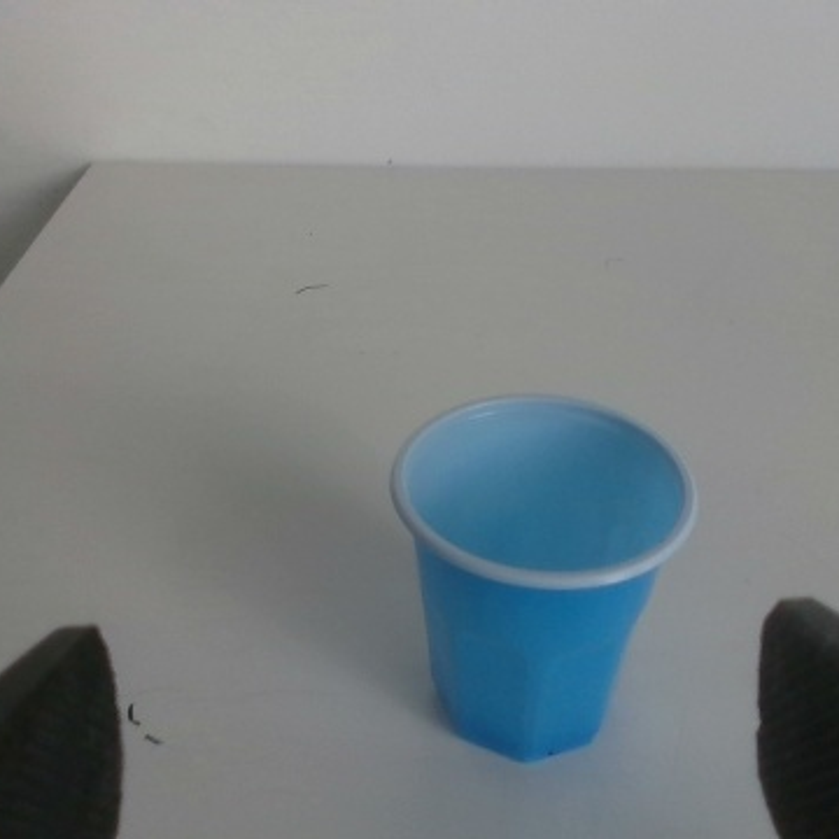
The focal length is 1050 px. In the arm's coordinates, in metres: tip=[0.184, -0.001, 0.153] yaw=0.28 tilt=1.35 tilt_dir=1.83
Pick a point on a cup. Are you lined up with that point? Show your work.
Cup: pixel (544, 502)
Going straight down, the gripper lands: below the picture
Error right in the picture ≈ 0.041 m
Error up in the picture ≈ 0.158 m
Picture right, in the arm's axes = (cos(yaw), sin(yaw)) = (cos(0.28), sin(0.28)) = (0.961, 0.276)
Picture up, in the arm's axes = (-sin(yaw), cos(yaw)) = (-0.276, 0.961)
Move = error right × picture right + error up × picture up = 0.041 × (0.961, 0.276) + 0.158 × (-0.276, 0.961) = (-0.004, 0.163) m
Goal = tip + move = (0.184, -0.001) + (-0.004, 0.163) = (0.180, 0.162) m
Length of the move = √((-0.004)² + 0.163²) = 0.163 m
Lined up (within 0.02 m)? 0.163 ≥ 0.02, so no
